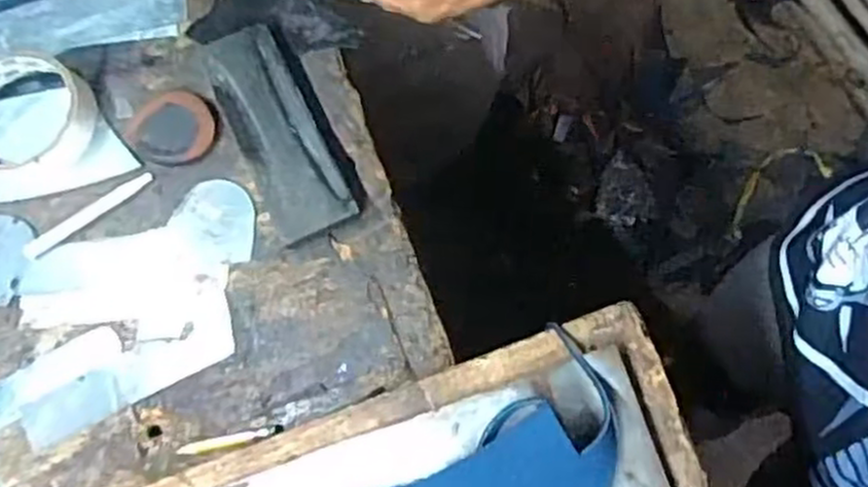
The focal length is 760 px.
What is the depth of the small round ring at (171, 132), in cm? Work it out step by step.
Endpoints: (124, 133), (219, 133)
Actual size: about 6.3 cm
Size in the image = 219 - 124 = 95 px
Depth = focal length * actual size / size in the image = 760 * 6.3 / 95 = 50.4 cm
